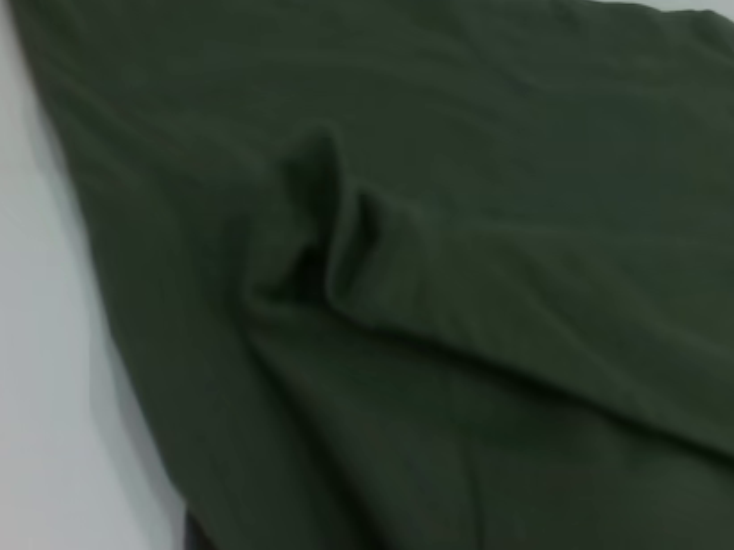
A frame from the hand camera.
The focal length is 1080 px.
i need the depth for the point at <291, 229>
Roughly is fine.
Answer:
approximately 31 cm
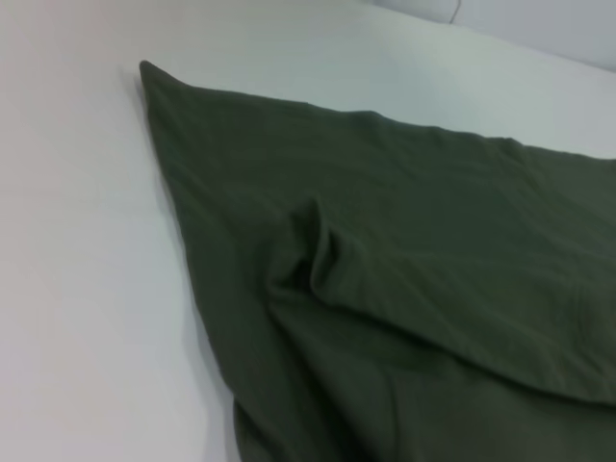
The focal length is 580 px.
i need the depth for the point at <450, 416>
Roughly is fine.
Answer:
approximately 26 cm
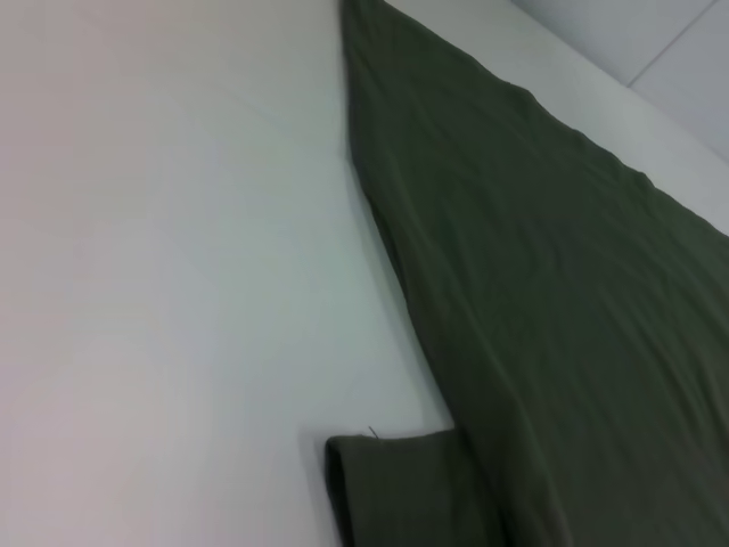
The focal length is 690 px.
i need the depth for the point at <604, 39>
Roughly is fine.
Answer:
approximately 89 cm
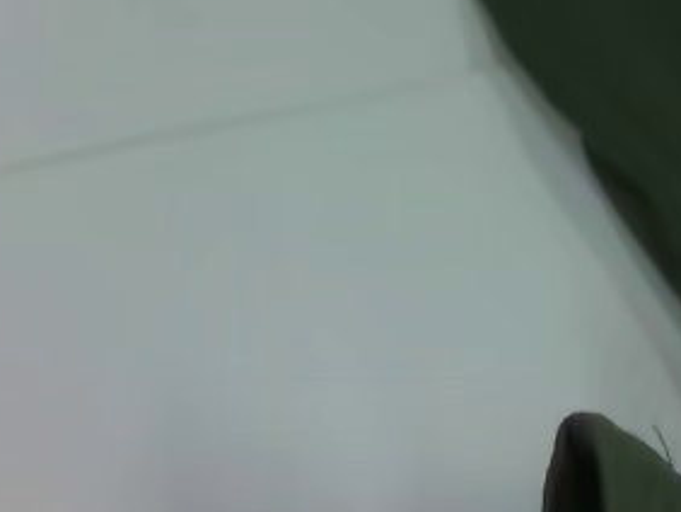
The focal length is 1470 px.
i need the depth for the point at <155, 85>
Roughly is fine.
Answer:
approximately 36 cm
